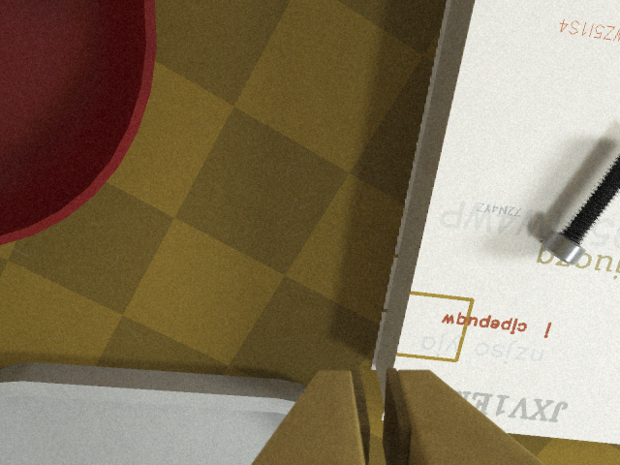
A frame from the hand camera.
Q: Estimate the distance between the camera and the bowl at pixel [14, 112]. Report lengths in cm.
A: 19.8 centimetres
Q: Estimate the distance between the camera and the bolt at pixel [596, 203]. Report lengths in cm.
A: 17.4 centimetres
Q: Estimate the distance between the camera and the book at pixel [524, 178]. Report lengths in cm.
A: 17.9 centimetres
